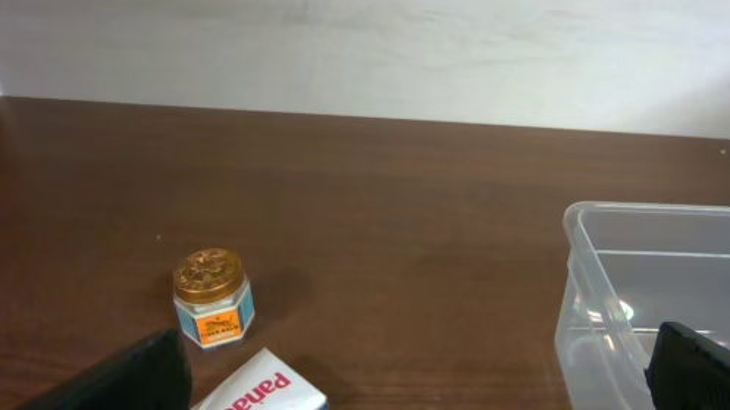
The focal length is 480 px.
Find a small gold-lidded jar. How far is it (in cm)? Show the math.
Location: (212, 284)
Edge pixels: (201, 252), (224, 343)
Span in the image = √((224 - 201)² + (343 - 252)²) = 94 px
Actual span ≈ 5.7 cm
Distance = focal length × actual span / span in the image = 480 × 5.7 / 94 = 29.1 cm
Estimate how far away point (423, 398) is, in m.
0.274
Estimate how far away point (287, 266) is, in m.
0.364
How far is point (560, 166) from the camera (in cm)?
54.0
